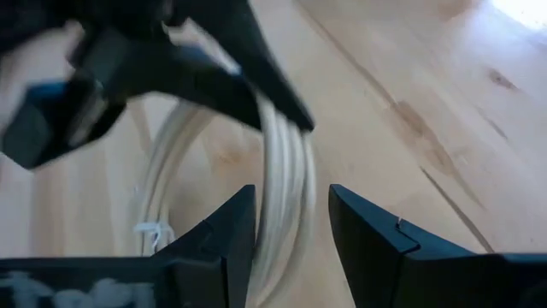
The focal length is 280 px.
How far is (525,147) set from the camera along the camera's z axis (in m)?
0.17

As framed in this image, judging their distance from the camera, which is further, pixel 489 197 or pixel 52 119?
pixel 489 197

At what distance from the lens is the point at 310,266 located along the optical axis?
0.17 m

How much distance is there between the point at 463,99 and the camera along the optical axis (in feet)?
0.63

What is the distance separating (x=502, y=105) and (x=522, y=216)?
0.247 feet

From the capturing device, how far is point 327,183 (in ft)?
0.62

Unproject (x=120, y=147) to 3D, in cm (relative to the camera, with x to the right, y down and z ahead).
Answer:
(-14.0, -0.6, 25.5)

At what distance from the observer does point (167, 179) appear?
5.90 inches

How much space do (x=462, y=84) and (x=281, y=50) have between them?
0.15 meters

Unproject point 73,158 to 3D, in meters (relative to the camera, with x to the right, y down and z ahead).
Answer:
(-0.191, 0.005, 0.264)

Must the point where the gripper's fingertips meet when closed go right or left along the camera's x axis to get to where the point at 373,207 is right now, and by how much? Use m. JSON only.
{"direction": "right", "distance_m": 0.021}

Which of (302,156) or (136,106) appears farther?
(136,106)

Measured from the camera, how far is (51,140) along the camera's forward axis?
0.12 m

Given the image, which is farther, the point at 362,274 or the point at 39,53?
the point at 39,53

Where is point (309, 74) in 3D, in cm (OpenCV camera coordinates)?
(3.1, -6.8, 23.8)

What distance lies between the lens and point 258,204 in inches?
7.70

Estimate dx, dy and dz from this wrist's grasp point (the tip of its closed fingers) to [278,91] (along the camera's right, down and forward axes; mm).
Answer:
(-8, -44, 5)

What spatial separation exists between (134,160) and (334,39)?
0.680 ft

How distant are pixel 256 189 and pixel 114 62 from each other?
0.413 feet

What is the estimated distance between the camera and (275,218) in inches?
4.07

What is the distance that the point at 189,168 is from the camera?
22.4 centimetres

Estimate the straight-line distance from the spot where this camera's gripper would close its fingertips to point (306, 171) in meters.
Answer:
0.01

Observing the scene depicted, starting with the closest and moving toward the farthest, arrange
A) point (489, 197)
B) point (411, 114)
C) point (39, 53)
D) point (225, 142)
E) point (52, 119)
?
point (52, 119) < point (489, 197) < point (411, 114) < point (225, 142) < point (39, 53)

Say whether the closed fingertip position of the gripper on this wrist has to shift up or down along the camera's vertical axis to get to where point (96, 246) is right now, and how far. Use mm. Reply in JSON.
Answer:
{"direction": "down", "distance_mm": 53}

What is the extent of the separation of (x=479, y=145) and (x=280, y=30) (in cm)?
19.6

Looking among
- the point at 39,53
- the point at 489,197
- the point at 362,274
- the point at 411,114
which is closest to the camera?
the point at 362,274

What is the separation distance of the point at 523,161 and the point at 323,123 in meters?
0.12
